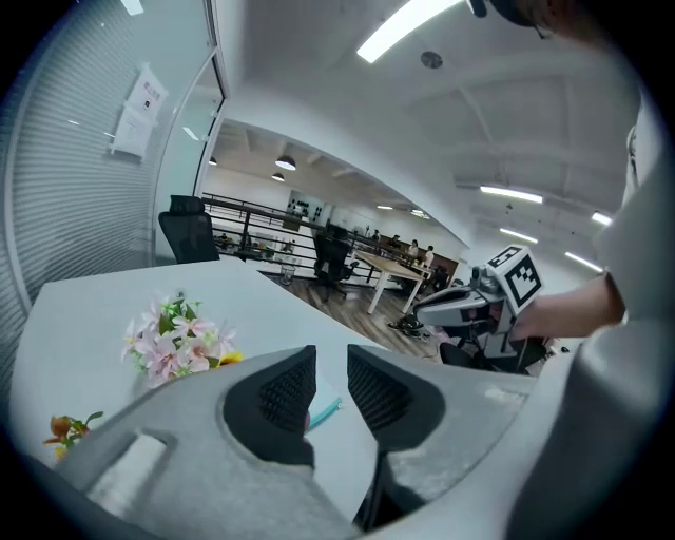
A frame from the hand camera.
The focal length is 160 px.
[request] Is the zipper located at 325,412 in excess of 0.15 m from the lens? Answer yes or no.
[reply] Yes
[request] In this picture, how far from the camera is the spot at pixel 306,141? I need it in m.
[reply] 1.93 m
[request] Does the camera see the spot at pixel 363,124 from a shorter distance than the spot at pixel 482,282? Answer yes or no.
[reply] No
